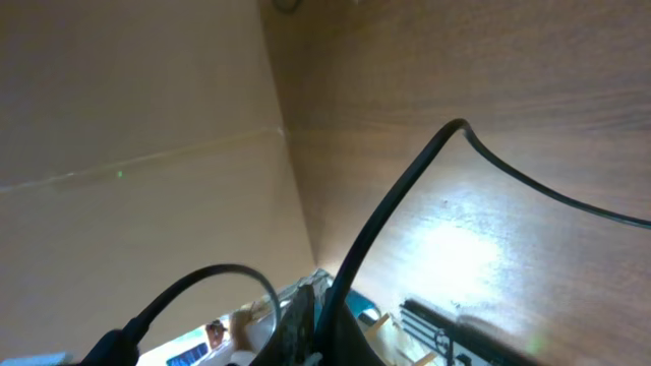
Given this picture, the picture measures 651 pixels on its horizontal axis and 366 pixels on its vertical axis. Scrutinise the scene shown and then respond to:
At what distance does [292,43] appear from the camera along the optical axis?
670mm

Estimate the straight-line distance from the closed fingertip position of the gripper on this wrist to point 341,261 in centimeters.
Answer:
70.3

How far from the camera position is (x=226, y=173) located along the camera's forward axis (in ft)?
2.42

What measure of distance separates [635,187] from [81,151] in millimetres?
776

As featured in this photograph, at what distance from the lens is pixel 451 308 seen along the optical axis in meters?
0.52

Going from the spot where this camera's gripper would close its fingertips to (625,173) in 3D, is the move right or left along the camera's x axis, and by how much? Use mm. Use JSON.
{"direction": "right", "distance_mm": 263}

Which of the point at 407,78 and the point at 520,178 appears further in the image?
the point at 407,78

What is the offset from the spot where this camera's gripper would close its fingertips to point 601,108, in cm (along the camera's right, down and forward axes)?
(24.3, -9.9, 19.0)

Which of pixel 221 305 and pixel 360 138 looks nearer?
pixel 360 138

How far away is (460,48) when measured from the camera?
1.232ft

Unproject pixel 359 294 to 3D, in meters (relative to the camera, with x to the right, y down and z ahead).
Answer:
(0.084, 0.255, 0.751)

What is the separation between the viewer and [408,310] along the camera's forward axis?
1.906ft

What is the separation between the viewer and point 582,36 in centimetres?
28.1

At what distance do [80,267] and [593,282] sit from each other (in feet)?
2.59

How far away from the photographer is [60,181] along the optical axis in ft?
1.92

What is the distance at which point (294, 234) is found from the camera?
2.812ft

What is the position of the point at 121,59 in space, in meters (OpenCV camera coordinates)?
(-0.373, -0.228, 0.607)

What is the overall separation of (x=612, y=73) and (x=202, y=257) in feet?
2.42

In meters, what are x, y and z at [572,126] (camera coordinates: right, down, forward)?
(0.234, -0.052, 0.306)

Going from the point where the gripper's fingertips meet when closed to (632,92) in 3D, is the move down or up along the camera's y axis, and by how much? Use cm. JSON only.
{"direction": "up", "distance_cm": 10.8}

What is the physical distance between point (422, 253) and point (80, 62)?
0.68 metres

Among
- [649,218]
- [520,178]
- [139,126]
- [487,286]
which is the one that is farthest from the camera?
[139,126]

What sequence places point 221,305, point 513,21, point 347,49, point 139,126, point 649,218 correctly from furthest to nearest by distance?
point 221,305
point 139,126
point 347,49
point 513,21
point 649,218

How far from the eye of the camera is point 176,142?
676 mm

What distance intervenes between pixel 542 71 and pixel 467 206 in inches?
7.25

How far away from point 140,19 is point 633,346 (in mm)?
847

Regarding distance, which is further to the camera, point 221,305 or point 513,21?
point 221,305
